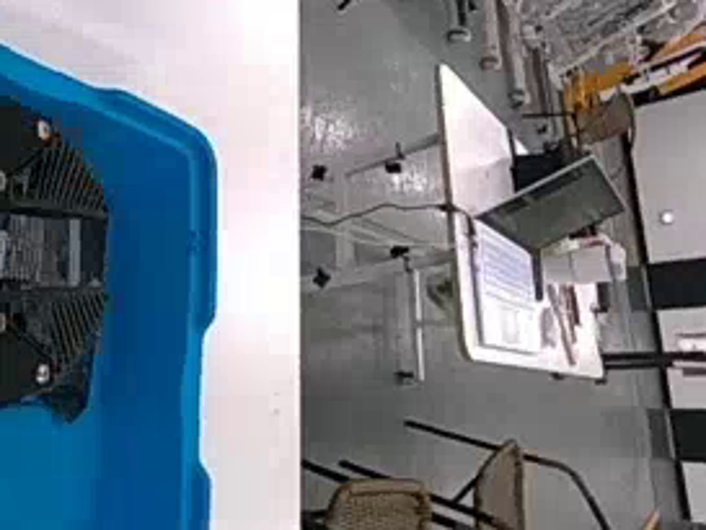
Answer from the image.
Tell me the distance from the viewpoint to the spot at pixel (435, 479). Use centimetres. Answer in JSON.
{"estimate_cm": 240.6}
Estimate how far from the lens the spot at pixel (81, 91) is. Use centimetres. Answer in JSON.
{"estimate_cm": 27.6}
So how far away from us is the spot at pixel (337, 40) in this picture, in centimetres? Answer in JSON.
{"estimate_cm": 225.3}
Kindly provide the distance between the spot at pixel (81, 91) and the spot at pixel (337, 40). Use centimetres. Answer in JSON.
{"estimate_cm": 214.2}
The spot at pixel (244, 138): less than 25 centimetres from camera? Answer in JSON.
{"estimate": false}
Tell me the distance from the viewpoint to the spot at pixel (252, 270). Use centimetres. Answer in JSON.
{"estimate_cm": 48.0}
